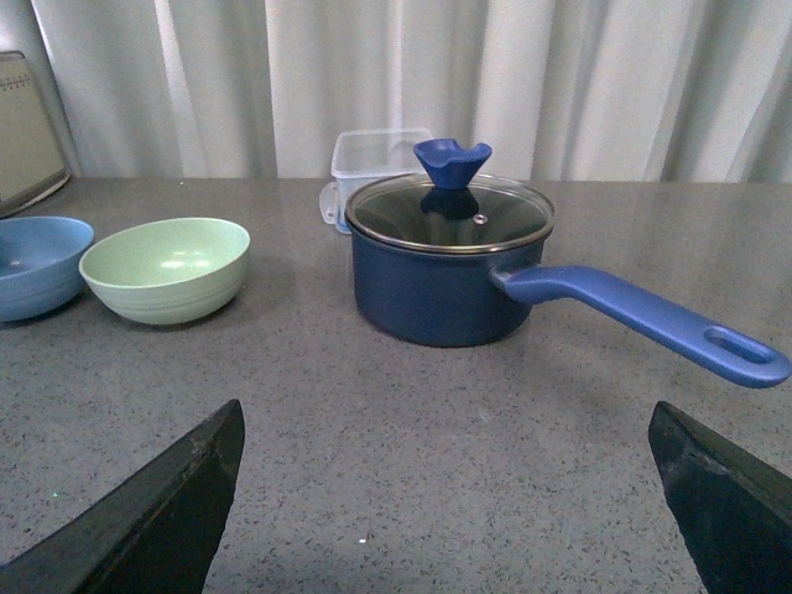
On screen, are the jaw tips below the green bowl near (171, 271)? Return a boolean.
True

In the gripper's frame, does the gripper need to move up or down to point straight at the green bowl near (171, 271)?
Down

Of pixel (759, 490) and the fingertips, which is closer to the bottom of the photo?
Pixel (759, 490)

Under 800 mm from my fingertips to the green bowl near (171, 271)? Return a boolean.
True

